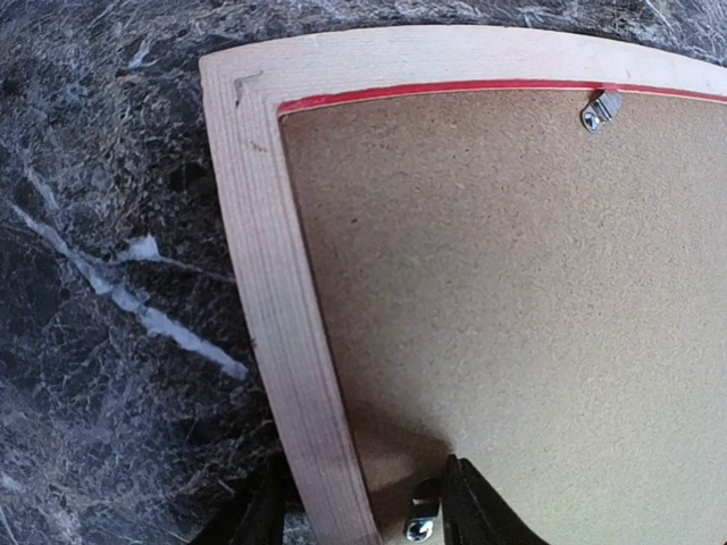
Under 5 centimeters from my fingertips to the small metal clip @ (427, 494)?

Yep.

